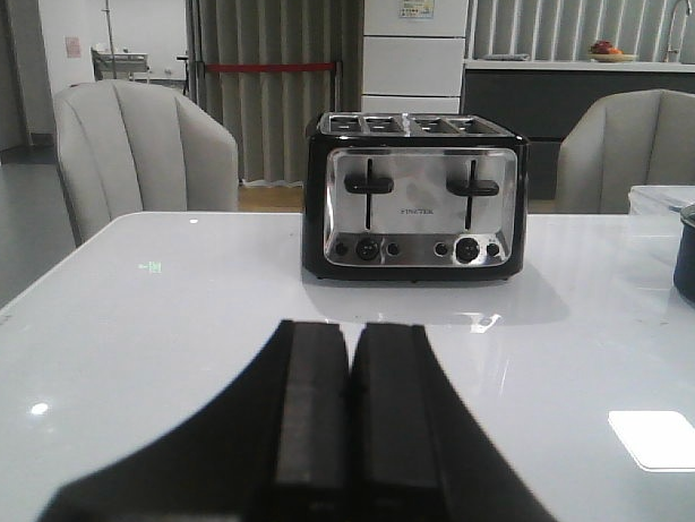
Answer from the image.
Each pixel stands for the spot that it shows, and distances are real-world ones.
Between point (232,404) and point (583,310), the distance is 59 centimeters.
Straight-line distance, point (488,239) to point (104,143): 116 centimeters.
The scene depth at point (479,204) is 63 centimeters.
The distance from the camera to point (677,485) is 37 centimeters.
